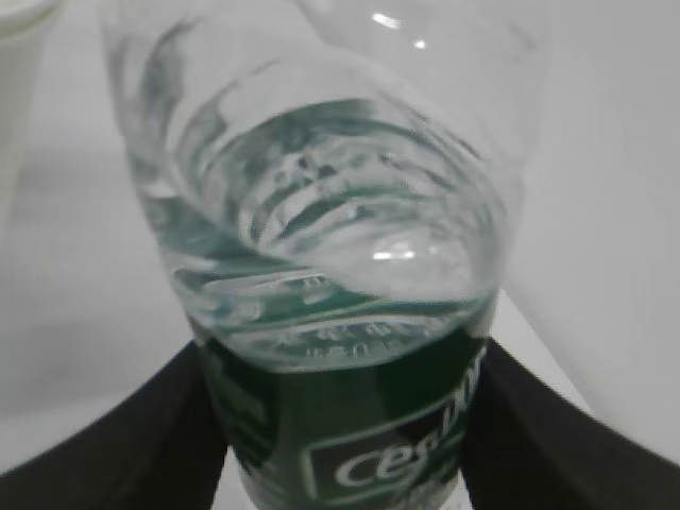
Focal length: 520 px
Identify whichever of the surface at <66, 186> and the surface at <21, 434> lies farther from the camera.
The surface at <66, 186>
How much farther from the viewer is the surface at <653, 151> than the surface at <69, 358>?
0.141 m
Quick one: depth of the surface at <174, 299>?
0.296 m
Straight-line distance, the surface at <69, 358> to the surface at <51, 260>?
0.059 m
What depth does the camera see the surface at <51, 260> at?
0.274 m
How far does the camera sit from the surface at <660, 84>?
0.379 m
